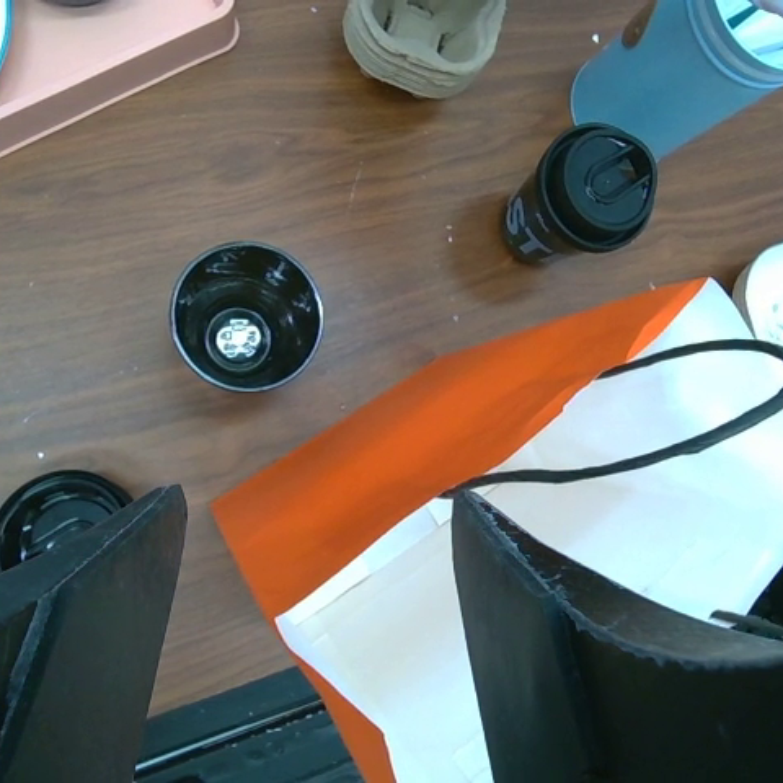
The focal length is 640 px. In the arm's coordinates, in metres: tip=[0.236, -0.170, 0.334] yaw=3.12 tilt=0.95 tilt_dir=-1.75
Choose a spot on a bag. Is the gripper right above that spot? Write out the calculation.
Bag: at (705, 553)
Where the gripper would land: (237, 470)
Offset right in the picture ≈ 0.167 m
Offset up in the picture ≈ -0.027 m
Picture right, in the arm's axes = (cos(yaw), sin(yaw)) = (cos(3.12), sin(3.12)) = (-1.000, 0.022)
Picture up, in the arm's axes = (-sin(yaw), cos(yaw)) = (-0.022, -1.000)
Move = offset right × picture right + offset up × picture up = 0.167 × (-1.000, 0.022) + (-0.027) × (-0.022, -1.000) = (-0.166, 0.031) m
Goal = tip + move = (0.236, -0.170) + (-0.166, 0.031) = (0.070, -0.139) m
Length of the move = √((-0.166)² + 0.031²) = 0.169 m
Lined up (within 0.02 m)? 0.169 ≥ 0.02, so no
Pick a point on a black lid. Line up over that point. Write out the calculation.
Black lid: at (59, 504)
Where the gripper would land: (237, 470)
Offset right in the picture ≈ -0.114 m
Offset up in the picture ≈ -0.021 m
Picture right, in the arm's axes = (cos(yaw), sin(yaw)) = (cos(3.12), sin(3.12)) = (-1.000, 0.022)
Picture up, in the arm's axes = (-sin(yaw), cos(yaw)) = (-0.022, -1.000)
Move = offset right × picture right + offset up × picture up = -0.114 × (-1.000, 0.022) + (-0.021) × (-0.022, -1.000) = (0.114, 0.018) m
Goal = tip + move = (0.236, -0.170) + (0.114, 0.018) = (0.350, -0.152) m
Length of the move = √(0.114² + 0.018²) = 0.115 m
Lined up before moving (within 0.02 m)? 0.115 ≥ 0.02, so no
